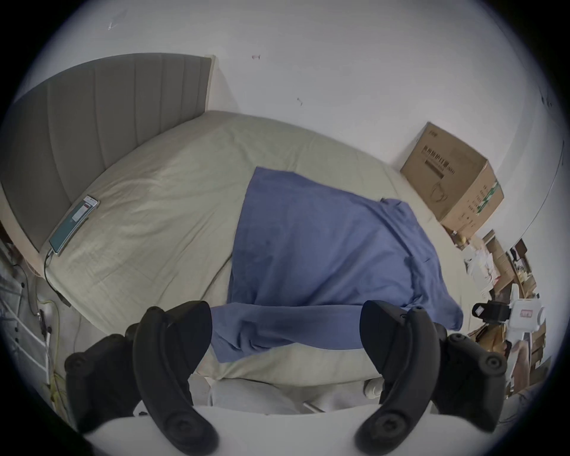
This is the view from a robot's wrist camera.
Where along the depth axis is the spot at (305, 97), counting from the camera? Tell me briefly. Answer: Close to 82.6 cm.
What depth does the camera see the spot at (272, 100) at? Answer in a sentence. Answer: The depth is 84.9 cm.
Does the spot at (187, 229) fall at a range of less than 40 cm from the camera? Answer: yes
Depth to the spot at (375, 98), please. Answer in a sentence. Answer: I'd say 76.7 cm.
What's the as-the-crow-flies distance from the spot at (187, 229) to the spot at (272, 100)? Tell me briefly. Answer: About 99.5 cm, straight-line.
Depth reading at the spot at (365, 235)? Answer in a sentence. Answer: The spot at (365, 235) sits about 38.4 cm away.
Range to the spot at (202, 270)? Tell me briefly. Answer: Looks like 22.6 cm.
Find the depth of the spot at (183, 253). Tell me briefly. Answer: Roughly 23.4 cm from the viewpoint.
